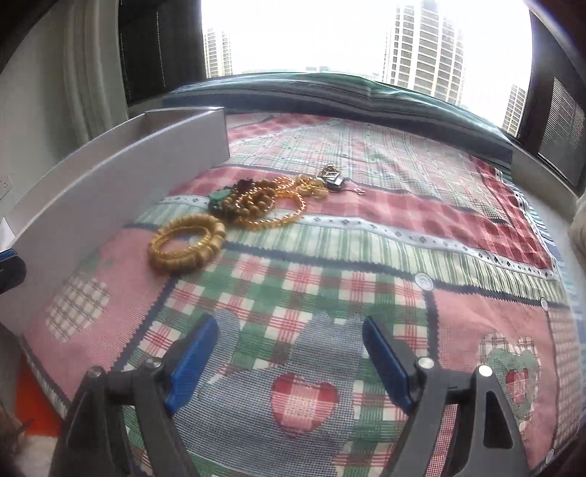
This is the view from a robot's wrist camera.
The distance from the camera to the spot at pixel (x=473, y=185) is 38.6 cm.
As the crow flies, the spot at pixel (x=112, y=196) to the spot at pixel (x=348, y=127) is 54.1 cm.
The vector from the spot at pixel (x=403, y=373) to the spot at pixel (x=310, y=92) has a length of 67.9 cm.
In this image, the depth of the spot at pixel (x=403, y=373) is roughly 6.5 cm.
